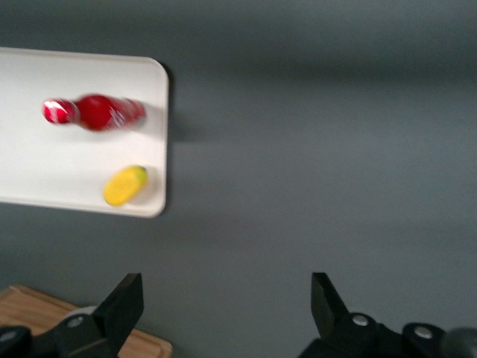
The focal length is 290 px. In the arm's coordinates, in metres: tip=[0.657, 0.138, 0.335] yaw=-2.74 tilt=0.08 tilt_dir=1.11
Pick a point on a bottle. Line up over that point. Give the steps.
Bottle: pixel (97, 112)
Spot straight below the gripper: (248, 175)
Error right in the image ≈ -0.174 m
Error up in the image ≈ 0.102 m
Image right, in the arm's axes = (cos(yaw), sin(yaw)) = (cos(-2.74), sin(-2.74)) = (-0.920, -0.391)
Image up, in the arm's axes = (-sin(yaw), cos(yaw)) = (0.391, -0.920)
Move = error right × image right + error up × image up = -0.174 × (-0.920, -0.391) + 0.102 × (0.391, -0.920) = (0.200, -0.026) m
Target = tip + move = (0.657, 0.138) + (0.200, -0.026) = (0.857, 0.112) m
Length of the move = √(0.200² + (-0.026)²) = 0.202 m
Lined up before moving (within 0.02 m)? 0.202 ≥ 0.02, so no
